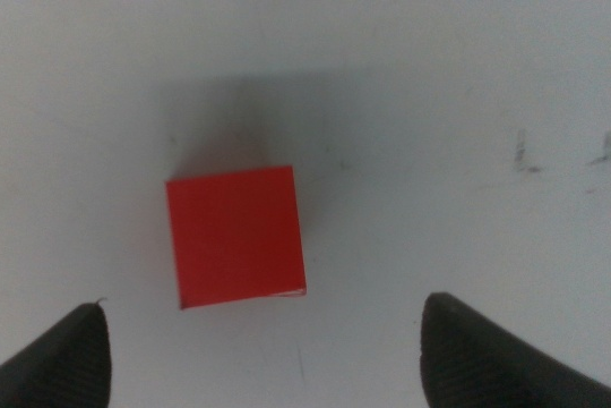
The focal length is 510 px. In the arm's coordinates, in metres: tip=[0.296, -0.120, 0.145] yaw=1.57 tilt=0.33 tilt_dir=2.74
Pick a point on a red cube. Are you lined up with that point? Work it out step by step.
Red cube: pixel (235, 237)
Going straight down, the gripper lands at: (237, 266)
Error right in the image: about 0.000 m
Error up in the image: about 0.011 m
Image right, in the arm's axes = (cos(yaw), sin(yaw)) = (cos(1.57), sin(1.57)) = (0.001, 1.000)
Image up, in the arm's axes = (-sin(yaw), cos(yaw)) = (-1.000, 0.001)
Move = error right * image right + error up * image up = 0.000 * (0.001, 1.000) + 0.011 * (-1.000, 0.001) = (-0.011, 0.000) m
Goal = tip + move = (0.296, -0.120) + (-0.011, 0.000) = (0.285, -0.120) m
Distance to move = sqrt((-0.011)^2 + 0.000^2) = 0.011 m
Lined up (within 0.02 m)? 0.011 < 0.02, so yes
